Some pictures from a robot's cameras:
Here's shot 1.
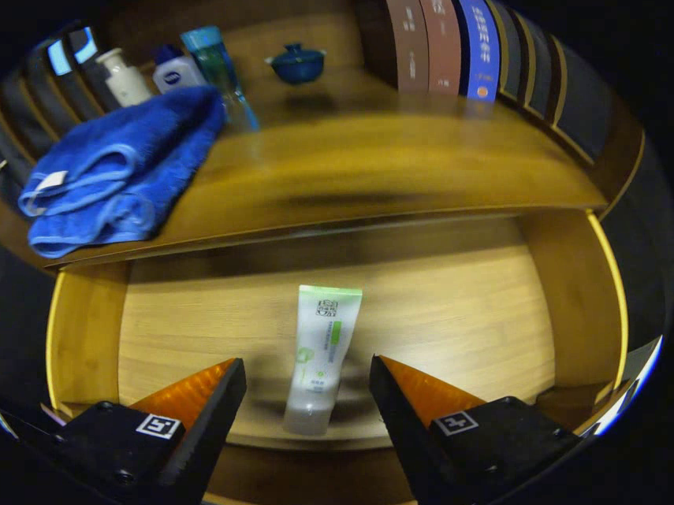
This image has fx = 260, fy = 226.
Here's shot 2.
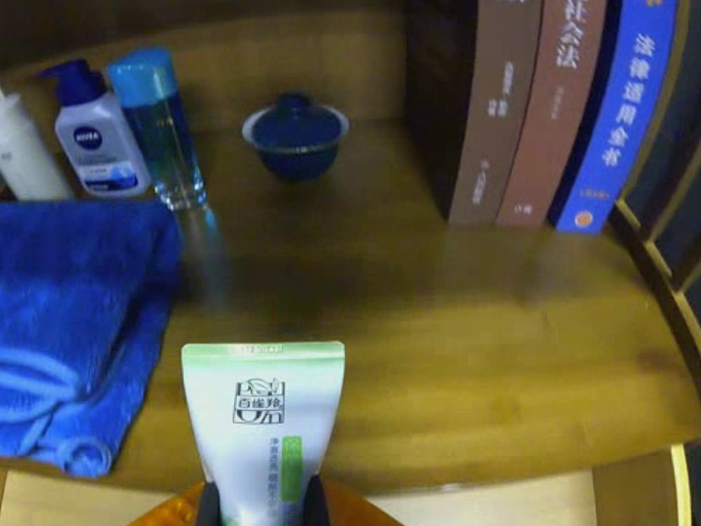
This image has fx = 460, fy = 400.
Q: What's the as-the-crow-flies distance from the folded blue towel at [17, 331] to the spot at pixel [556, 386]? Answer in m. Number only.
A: 0.283
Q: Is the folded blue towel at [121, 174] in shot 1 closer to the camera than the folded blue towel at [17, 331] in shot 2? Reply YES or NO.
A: YES.
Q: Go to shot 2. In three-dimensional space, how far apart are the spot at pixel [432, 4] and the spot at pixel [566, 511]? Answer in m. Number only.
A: 0.421
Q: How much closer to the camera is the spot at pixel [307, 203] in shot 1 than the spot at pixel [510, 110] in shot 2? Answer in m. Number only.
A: 0.107
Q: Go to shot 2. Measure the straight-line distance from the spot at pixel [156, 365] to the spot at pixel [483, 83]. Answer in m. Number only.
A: 0.257
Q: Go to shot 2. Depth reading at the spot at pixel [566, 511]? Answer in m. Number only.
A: 0.275
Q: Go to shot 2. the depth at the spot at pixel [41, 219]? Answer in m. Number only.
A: 0.227
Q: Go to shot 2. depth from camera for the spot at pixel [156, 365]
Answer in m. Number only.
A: 0.233
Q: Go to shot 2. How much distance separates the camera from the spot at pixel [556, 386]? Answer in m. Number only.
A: 0.232
